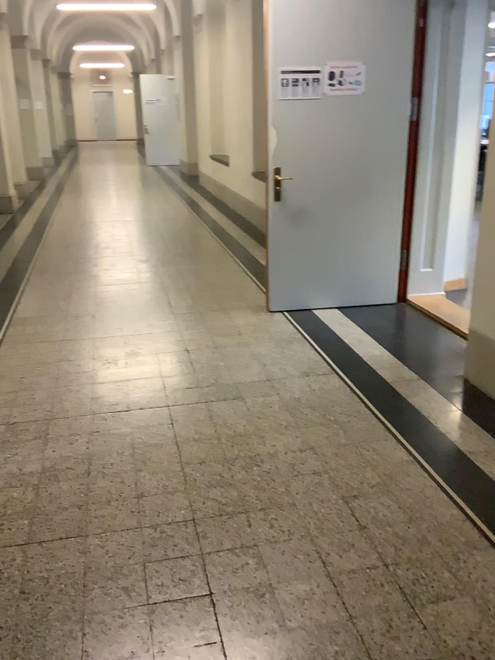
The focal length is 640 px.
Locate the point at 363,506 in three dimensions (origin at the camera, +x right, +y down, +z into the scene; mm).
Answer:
(450, 686, 2516)

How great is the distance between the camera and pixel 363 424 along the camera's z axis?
317 cm

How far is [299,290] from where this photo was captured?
16.0 ft

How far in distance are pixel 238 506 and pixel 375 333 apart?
7.16 feet

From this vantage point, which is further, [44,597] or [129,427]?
[129,427]

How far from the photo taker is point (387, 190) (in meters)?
4.73

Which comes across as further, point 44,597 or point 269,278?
point 269,278

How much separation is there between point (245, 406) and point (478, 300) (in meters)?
1.39

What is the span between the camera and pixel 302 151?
14.9 feet

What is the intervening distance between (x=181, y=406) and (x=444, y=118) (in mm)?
2941

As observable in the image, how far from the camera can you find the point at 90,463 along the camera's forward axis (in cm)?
284

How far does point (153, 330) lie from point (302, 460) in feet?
6.41

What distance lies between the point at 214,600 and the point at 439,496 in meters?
1.03

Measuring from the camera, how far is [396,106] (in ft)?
14.9

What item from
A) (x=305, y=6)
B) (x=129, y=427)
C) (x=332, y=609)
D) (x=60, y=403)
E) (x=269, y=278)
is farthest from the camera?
(x=269, y=278)

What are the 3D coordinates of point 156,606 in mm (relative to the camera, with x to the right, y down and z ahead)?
(-284, 865, 2022)

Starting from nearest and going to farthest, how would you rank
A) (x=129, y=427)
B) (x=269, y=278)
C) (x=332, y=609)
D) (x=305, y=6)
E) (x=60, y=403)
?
1. (x=332, y=609)
2. (x=129, y=427)
3. (x=60, y=403)
4. (x=305, y=6)
5. (x=269, y=278)

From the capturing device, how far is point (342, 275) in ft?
16.0

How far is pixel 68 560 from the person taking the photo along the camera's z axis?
87.7 inches

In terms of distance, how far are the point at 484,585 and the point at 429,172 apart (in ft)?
11.2

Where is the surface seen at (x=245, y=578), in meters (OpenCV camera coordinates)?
(-0.01, 0.82, 2.13)

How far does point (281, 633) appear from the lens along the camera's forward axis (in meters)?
1.91

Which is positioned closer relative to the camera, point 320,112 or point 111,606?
point 111,606
